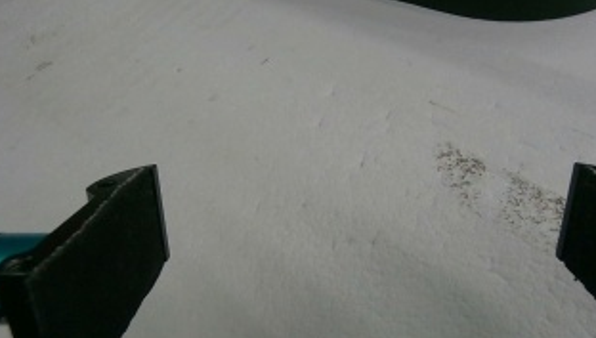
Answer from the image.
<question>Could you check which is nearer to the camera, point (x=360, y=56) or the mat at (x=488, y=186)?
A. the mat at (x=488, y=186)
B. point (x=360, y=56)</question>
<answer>A</answer>
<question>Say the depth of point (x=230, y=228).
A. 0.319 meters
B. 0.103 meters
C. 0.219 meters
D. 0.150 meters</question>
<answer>D</answer>
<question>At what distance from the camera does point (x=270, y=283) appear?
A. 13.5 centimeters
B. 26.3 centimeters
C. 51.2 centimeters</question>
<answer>A</answer>
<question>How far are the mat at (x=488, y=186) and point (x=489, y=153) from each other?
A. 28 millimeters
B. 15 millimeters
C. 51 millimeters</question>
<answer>B</answer>
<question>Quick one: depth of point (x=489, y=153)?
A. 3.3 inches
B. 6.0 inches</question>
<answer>B</answer>
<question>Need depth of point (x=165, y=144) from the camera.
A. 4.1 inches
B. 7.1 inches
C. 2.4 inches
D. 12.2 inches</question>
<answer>B</answer>
